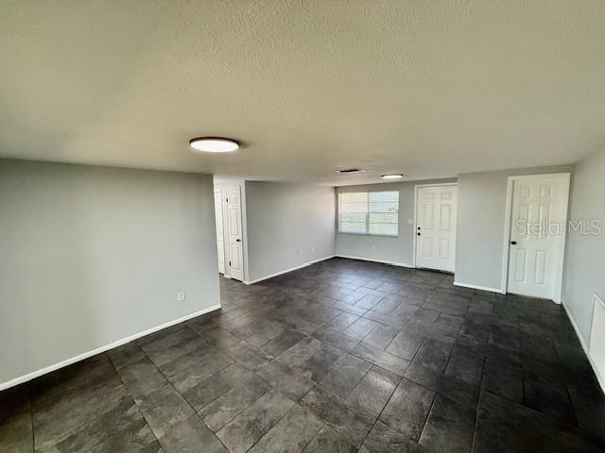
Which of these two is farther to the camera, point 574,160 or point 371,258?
point 371,258

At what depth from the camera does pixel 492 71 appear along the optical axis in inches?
37.6

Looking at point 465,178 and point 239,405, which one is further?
point 465,178

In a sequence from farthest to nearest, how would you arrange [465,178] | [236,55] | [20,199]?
1. [465,178]
2. [20,199]
3. [236,55]

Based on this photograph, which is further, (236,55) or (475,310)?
(475,310)

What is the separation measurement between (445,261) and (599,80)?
5209 millimetres

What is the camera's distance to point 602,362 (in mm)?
2182

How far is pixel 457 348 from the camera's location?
2.77m

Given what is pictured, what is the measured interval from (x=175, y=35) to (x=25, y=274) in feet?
10.2

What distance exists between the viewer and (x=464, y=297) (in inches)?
164

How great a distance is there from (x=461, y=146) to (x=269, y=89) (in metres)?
2.00

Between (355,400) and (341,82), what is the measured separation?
2355mm

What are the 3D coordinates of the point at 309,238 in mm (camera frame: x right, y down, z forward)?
(191, 318, 6559)

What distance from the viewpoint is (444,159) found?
2963 mm

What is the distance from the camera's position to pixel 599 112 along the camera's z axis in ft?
4.68

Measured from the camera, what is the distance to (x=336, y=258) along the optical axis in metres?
7.30

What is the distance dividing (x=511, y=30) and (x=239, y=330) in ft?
11.6

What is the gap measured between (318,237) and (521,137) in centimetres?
516

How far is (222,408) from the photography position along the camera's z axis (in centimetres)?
203

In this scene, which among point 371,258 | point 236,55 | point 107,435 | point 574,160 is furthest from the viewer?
point 371,258

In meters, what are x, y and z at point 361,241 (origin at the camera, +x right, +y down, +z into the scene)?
(1.69, 0.42, 6.98)

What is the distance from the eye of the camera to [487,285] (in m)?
4.41

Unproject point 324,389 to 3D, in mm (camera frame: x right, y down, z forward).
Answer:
(201, 1478, 2207)
